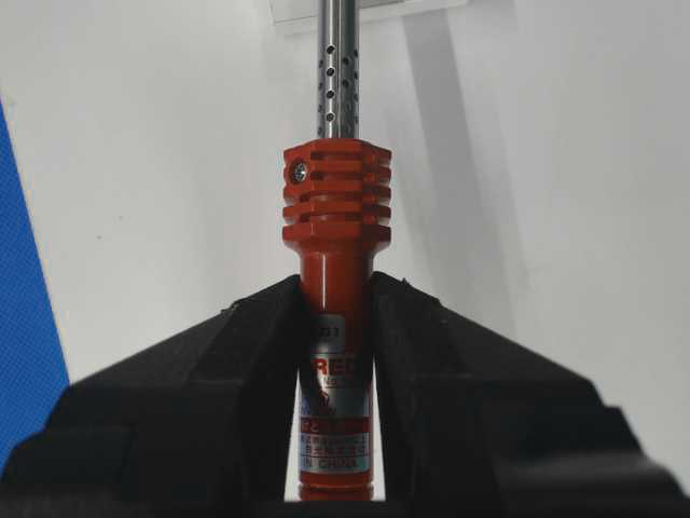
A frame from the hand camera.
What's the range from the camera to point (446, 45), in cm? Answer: Approx. 20.5 centimetres
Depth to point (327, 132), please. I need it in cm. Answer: Approx. 15.5 centimetres
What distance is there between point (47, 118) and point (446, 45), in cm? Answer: Approx. 11.9 centimetres
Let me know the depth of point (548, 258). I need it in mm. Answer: Approx. 212 millimetres
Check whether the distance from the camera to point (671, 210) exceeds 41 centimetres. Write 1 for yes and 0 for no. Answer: 0
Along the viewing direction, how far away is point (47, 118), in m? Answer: Approx. 0.207 metres
